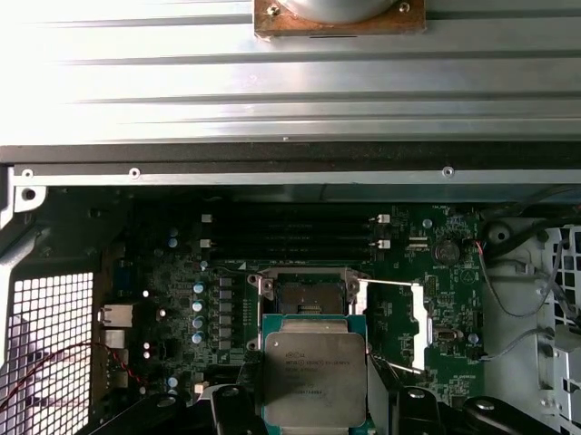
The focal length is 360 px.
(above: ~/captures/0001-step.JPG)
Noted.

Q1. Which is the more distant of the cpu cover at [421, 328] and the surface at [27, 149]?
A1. the cpu cover at [421, 328]

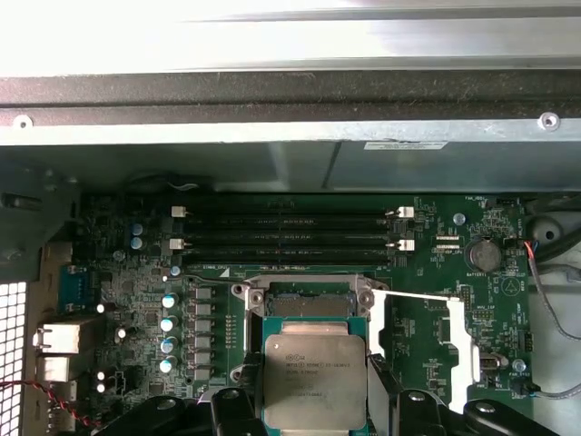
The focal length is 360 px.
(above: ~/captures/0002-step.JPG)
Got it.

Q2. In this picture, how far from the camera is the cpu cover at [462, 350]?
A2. 18.0 cm

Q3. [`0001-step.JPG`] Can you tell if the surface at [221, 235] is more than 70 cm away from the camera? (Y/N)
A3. N

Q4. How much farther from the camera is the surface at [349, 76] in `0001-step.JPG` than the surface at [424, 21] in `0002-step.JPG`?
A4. 6.4 cm

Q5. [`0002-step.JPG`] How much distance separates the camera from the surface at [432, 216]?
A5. 23.9 cm

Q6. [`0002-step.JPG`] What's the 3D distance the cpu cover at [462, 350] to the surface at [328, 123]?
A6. 14.7 cm

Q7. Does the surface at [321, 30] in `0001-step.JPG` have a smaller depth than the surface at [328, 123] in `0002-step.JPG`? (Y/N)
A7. N

